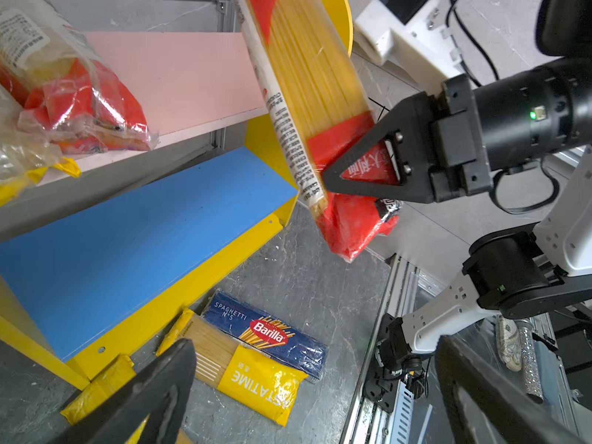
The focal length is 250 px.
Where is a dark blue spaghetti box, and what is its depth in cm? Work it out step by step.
Pixel: (246, 322)
Edges: (209, 301), (324, 366)
Size in pixels = √((324 − 209)² + (366 − 301)²) = 132 px
True size ≈ 26.6 cm
Depth = focal length × true size / size in pixels = 250 × 26.6 / 132 = 50.4 cm
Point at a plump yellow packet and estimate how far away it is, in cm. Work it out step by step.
Pixel: (261, 383)
Edges: (226, 369), (295, 400)
Size in pixels = √((295 − 226)² + (400 − 369)²) = 76 px
True size ≈ 13.7 cm
Depth = focal length × true size / size in pixels = 250 × 13.7 / 76 = 45.1 cm
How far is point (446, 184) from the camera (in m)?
0.159
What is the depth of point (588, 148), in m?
0.229
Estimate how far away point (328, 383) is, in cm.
52.4
